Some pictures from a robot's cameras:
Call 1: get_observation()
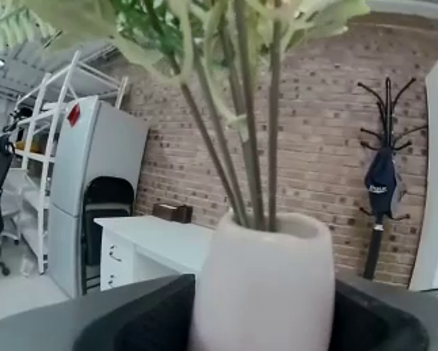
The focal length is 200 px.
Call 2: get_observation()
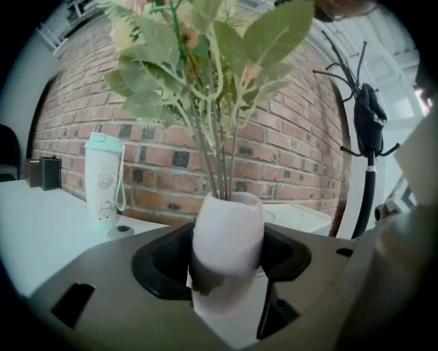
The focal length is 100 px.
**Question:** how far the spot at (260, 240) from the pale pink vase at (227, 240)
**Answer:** 3 cm

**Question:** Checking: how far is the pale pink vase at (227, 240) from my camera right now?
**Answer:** 6 cm

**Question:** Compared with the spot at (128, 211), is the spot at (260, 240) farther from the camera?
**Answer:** No

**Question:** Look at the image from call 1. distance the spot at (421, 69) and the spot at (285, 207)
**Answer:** 132 cm

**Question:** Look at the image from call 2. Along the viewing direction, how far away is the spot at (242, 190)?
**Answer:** 29 cm

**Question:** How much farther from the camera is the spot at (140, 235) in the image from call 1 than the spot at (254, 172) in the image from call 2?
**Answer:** 78 cm

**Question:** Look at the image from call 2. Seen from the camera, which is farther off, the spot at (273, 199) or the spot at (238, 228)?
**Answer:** The spot at (273, 199)

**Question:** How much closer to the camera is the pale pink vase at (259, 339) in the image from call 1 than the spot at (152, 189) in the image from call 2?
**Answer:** 19 cm

